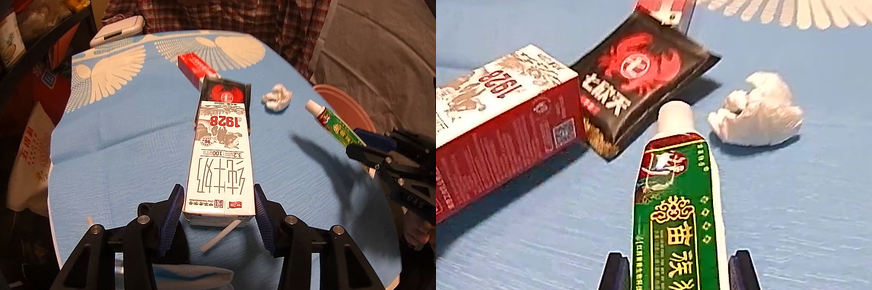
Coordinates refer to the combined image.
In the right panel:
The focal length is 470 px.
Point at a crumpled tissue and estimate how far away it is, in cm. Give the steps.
Pixel: (759, 118)
Edges: (729, 145), (791, 90)
Size in pixels = √((791 − 729)² + (145 − 90)²) = 83 px
True size ≈ 4.1 cm
Distance from the camera = focal length × true size ÷ size in pixels = 470 × 4.1 ÷ 83 = 23.2 cm
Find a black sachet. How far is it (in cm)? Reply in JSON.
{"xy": [645, 80], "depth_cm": 26.2}
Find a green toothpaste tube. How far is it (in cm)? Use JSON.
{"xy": [679, 266], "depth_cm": 12.3}
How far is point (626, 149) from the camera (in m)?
0.243
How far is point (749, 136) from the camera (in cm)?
22.6
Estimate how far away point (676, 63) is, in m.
0.266
